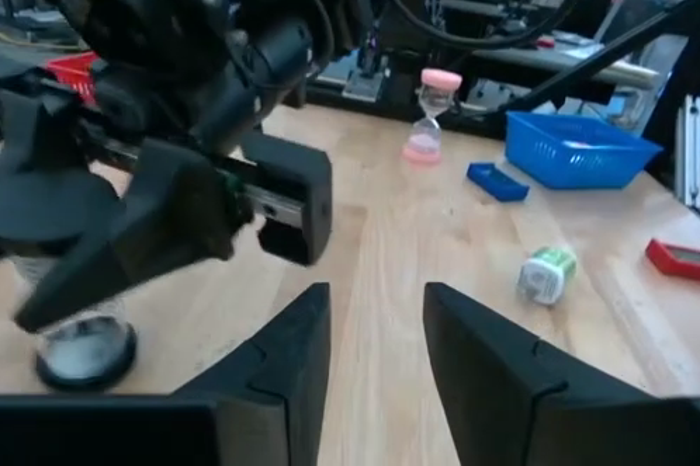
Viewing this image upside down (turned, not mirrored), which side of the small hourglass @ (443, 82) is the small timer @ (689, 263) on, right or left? Left.
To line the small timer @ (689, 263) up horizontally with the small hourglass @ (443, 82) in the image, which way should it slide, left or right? Left.
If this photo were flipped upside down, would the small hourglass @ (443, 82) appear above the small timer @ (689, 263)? No.
